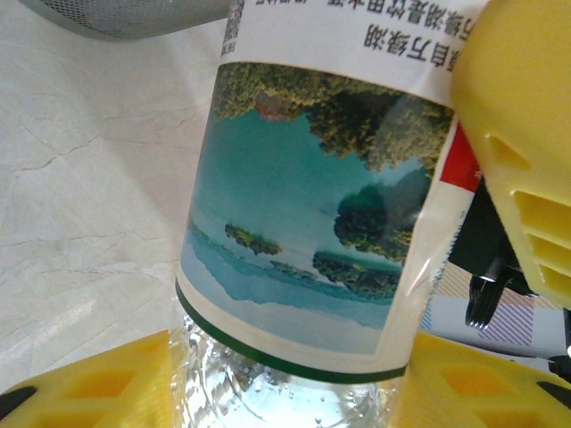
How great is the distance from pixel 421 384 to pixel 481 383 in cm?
1.5

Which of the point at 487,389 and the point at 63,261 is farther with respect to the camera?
the point at 63,261

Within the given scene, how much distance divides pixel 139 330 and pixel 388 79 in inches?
13.11

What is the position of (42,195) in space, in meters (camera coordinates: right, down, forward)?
(-0.172, -0.014, 0.251)

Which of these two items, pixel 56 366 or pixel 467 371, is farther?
pixel 56 366

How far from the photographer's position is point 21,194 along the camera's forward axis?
24.0 cm

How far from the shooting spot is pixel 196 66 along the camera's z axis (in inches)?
14.83

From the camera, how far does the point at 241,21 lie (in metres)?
0.06

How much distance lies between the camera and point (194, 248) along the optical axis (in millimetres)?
69

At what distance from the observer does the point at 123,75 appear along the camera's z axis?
304 millimetres

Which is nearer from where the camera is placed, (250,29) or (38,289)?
(250,29)

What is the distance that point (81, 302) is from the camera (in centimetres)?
27.7

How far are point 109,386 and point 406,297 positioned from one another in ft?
0.20

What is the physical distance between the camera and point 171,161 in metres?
0.35

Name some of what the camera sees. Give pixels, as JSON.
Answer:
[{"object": "red-labelled clear plastic bottle", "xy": [303, 223]}]

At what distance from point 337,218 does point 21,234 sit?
0.868 ft

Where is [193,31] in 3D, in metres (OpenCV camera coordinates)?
(-0.093, -0.197, 0.372)

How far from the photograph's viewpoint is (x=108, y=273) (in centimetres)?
29.6
